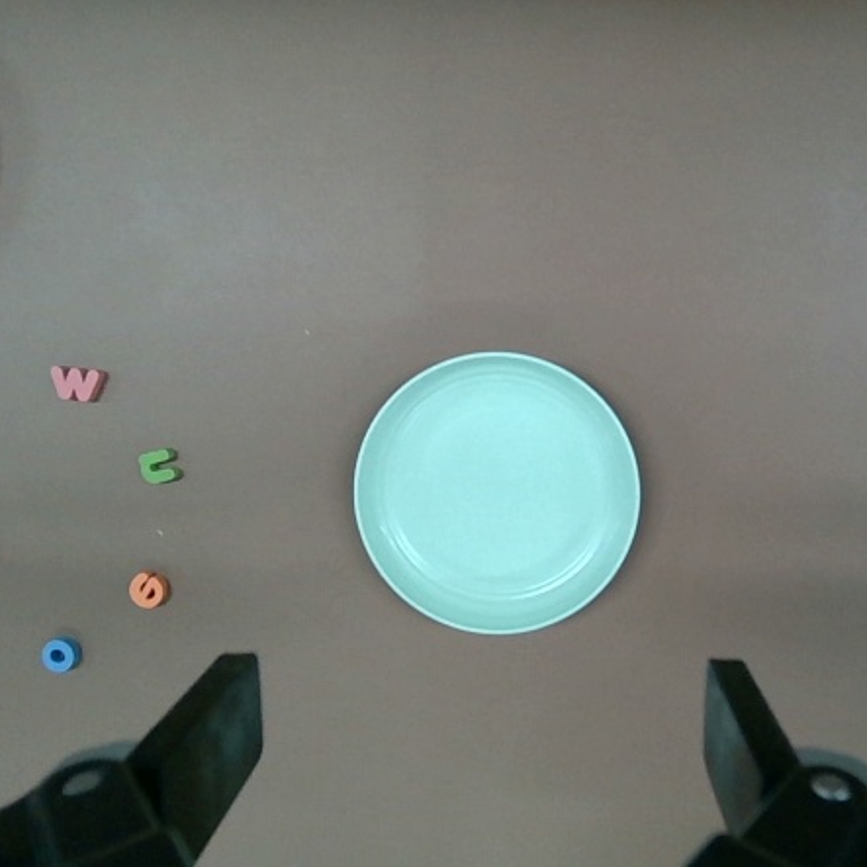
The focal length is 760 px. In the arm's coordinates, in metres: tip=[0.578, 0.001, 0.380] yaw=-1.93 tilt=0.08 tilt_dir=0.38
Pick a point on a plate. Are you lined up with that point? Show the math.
Plate: at (498, 470)
Spot straight below the gripper: (547, 452)
Offset right in the image ≈ -0.036 m
Offset up in the image ≈ -0.012 m
Image right, in the arm's axes = (cos(yaw), sin(yaw)) = (cos(-1.93), sin(-1.93)) = (-0.352, -0.936)
Image up, in the arm's axes = (-sin(yaw), cos(yaw)) = (0.936, -0.352)
Move = offset right × image right + offset up × image up = -0.036 × (-0.352, -0.936) + (-0.012) × (0.936, -0.352) = (0.001, 0.038) m
New position = tip + move = (0.578, 0.001) + (0.001, 0.038) = (0.579, 0.039) m
Distance to move = √(0.001² + 0.038²) = 0.038 m
Lined up (within 0.02 m)? 0.038 ≥ 0.02, so no
